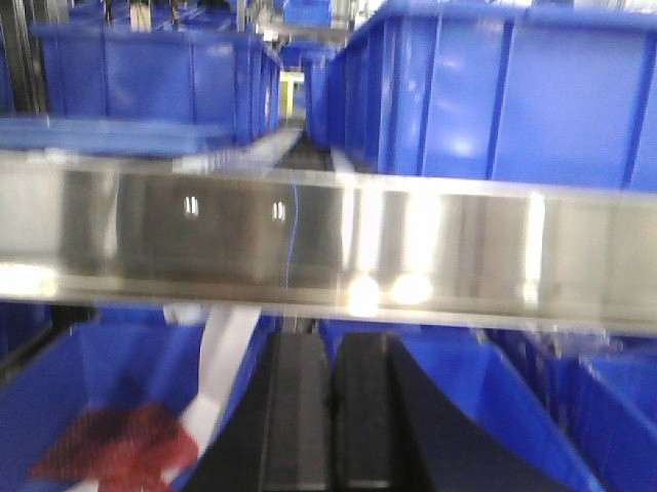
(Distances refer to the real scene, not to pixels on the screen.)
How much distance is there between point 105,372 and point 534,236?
906 millimetres

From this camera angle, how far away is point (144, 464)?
2.674ft

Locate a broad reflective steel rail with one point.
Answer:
(329,241)

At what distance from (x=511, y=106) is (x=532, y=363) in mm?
664

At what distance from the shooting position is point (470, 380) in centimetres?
102.5

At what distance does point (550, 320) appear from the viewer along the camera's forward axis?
37.2 cm

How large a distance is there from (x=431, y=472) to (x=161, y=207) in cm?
30.7

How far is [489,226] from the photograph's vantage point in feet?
1.153

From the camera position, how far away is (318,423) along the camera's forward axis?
0.084 m

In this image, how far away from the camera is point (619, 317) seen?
0.371 metres

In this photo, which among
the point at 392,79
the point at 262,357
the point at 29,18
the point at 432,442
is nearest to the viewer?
the point at 432,442

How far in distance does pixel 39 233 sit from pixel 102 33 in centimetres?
53.0

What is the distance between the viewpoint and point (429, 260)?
1.163ft

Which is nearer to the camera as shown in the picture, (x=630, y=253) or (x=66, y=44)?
(x=630, y=253)

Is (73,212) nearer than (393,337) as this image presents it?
No

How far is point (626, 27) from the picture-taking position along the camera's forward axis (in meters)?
0.402

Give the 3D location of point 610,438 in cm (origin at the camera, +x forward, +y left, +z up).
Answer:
(79.0, -44.0, -32.4)

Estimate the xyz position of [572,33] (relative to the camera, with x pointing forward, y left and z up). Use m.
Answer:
(0.408, -0.197, 0.157)
